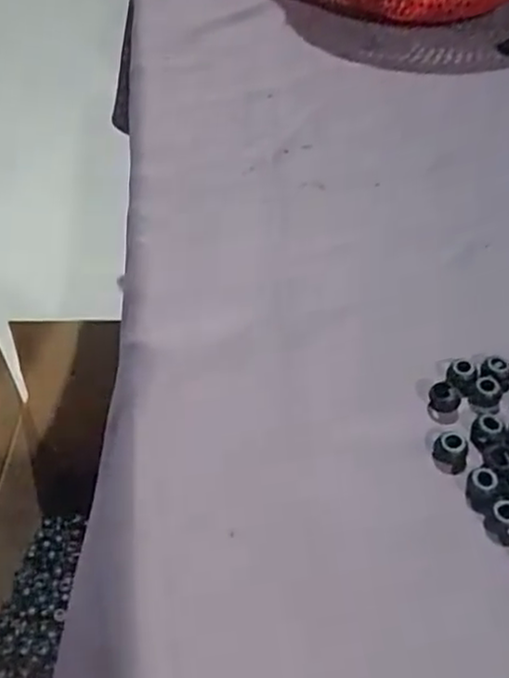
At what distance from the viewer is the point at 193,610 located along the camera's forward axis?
312 millimetres

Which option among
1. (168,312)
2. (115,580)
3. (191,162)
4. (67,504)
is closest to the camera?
(115,580)

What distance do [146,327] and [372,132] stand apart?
25.2 cm

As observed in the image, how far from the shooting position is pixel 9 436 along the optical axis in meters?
0.72

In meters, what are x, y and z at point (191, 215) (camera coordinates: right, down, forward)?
(-0.044, -0.086, 0.488)

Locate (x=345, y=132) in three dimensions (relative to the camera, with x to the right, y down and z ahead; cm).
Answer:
(6.9, -15.8, 54.2)

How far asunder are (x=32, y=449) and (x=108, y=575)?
0.51m

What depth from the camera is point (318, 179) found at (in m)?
0.50

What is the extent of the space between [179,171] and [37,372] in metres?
0.33

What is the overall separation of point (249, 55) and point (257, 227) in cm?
24.4

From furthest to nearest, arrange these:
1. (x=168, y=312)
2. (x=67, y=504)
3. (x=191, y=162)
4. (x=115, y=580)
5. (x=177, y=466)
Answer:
(x=67, y=504) → (x=191, y=162) → (x=168, y=312) → (x=177, y=466) → (x=115, y=580)

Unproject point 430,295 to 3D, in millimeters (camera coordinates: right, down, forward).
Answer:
(105, -26, 429)

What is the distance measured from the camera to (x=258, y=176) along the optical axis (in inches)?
20.30

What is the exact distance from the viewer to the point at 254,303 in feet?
1.40

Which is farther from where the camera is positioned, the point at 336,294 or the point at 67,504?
the point at 67,504

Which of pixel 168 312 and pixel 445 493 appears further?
pixel 168 312

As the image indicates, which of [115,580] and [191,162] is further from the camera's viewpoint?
[191,162]

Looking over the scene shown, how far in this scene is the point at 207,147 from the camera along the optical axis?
21.40 inches

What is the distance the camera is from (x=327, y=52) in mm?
634

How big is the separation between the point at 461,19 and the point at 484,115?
0.18 metres

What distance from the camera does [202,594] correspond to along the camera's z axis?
31.7 cm

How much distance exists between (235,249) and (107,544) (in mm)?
208

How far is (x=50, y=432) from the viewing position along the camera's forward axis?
2.585 ft
